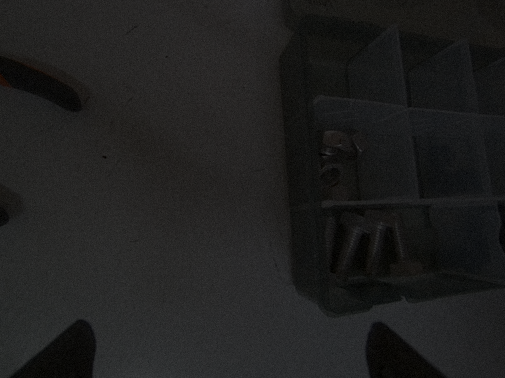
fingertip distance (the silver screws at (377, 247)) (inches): 6.8
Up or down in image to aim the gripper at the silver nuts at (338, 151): up
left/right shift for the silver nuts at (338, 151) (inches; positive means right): 3.2
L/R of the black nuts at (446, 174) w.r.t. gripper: right
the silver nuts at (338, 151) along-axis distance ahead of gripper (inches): 5.5
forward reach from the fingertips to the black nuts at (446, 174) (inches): 6.1
